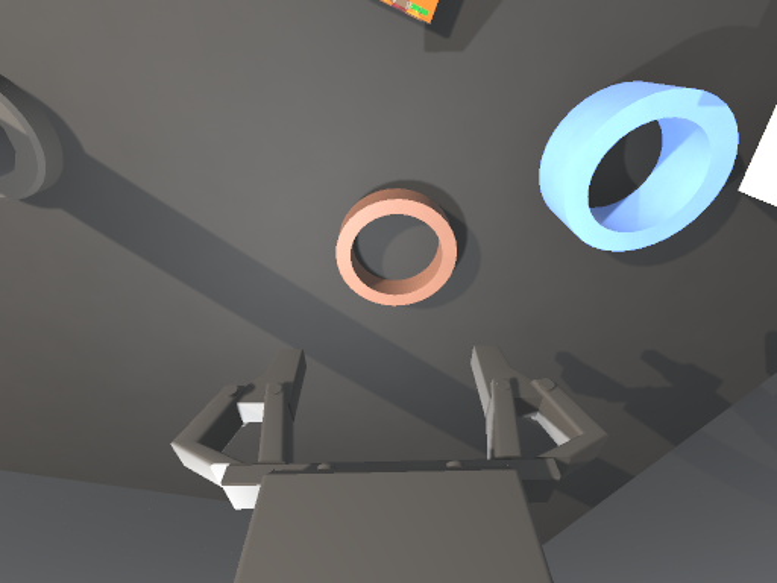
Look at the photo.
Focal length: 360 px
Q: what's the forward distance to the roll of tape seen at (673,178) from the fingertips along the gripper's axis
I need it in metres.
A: 0.156 m
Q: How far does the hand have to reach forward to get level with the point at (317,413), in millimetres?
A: 176 mm
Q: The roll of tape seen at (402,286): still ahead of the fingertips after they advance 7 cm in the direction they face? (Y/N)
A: Y
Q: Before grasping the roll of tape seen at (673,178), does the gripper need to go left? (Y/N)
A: N
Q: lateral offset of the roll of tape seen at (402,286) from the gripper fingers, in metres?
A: right by 0.015 m
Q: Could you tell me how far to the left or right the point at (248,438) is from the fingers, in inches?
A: left by 7.3 in
